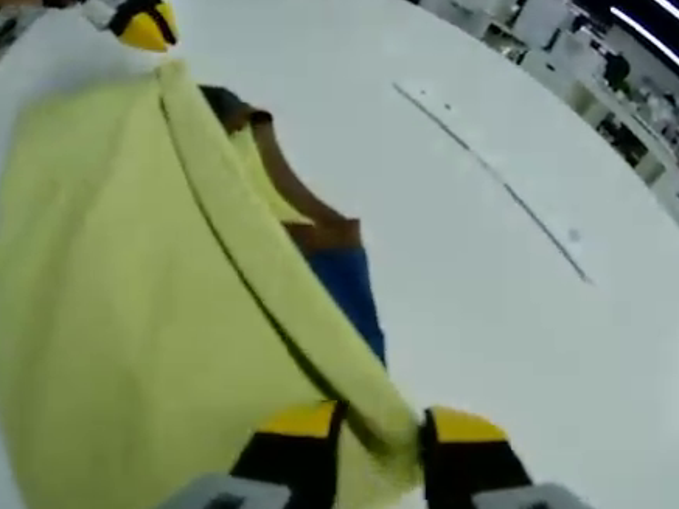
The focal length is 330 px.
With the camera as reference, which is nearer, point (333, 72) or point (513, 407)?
point (513, 407)

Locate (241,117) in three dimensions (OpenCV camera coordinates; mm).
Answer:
(-74, -99, 217)

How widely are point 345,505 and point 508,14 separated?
2872 mm

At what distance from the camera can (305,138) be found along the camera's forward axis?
0.241m

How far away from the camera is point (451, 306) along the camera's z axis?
18.2 centimetres

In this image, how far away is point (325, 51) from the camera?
0.361 m

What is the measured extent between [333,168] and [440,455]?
195mm

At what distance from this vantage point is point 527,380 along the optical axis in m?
0.161

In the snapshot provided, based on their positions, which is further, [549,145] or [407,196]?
[549,145]

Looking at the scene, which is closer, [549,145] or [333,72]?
[333,72]

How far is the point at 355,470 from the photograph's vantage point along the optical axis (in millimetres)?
100

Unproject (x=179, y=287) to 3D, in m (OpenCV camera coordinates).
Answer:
(-0.069, 0.014, 0.128)

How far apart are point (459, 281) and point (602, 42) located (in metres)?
6.260

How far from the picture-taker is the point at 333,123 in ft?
0.860

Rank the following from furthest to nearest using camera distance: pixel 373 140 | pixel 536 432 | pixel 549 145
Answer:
pixel 549 145 → pixel 373 140 → pixel 536 432

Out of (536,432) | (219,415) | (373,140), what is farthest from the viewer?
(373,140)

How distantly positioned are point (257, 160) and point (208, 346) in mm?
129

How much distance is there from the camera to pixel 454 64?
0.470 m

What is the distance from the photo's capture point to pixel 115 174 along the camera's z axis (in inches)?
6.37

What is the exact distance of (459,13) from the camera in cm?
201.3

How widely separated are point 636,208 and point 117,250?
666 millimetres

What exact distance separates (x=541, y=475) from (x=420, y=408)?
0.089m

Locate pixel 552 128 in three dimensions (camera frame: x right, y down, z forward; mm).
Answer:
(354, -217, 436)
